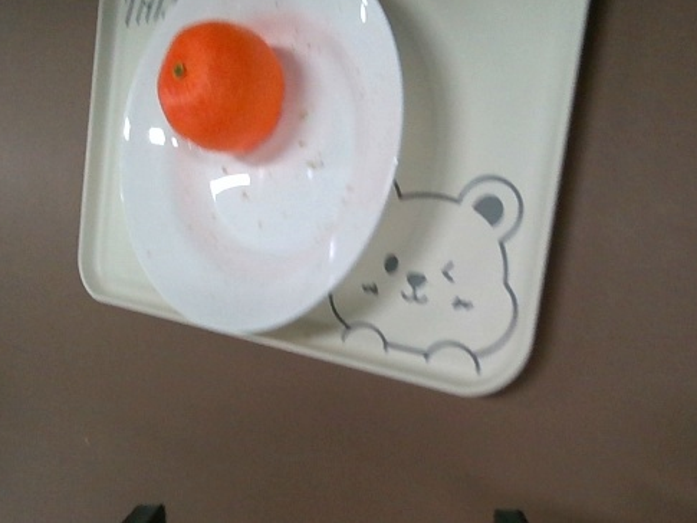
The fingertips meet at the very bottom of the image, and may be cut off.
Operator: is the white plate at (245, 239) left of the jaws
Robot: yes
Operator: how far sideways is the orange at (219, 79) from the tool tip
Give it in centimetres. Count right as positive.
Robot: -7.2
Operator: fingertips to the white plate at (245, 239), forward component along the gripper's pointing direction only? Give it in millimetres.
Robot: 223
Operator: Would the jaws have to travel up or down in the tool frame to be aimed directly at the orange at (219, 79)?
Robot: up
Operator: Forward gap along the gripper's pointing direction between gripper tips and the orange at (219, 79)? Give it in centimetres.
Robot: 16.6
